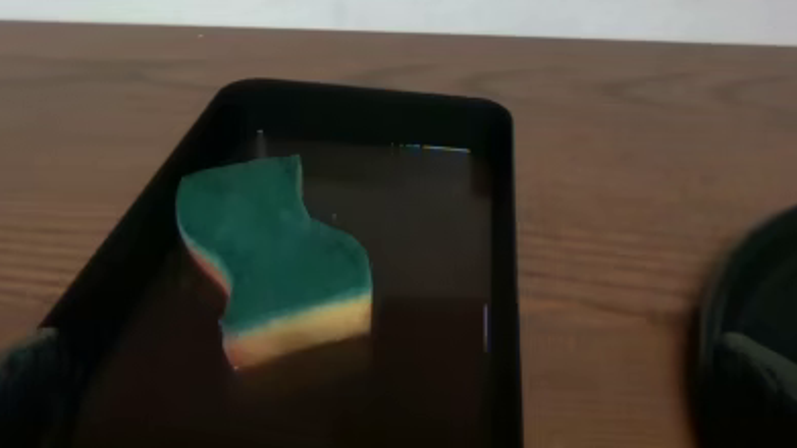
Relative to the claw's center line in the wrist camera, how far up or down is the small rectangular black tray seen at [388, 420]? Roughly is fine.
Down: 15 cm.
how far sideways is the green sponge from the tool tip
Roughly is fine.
Left: 5 cm.
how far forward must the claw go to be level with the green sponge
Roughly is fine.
18 cm.
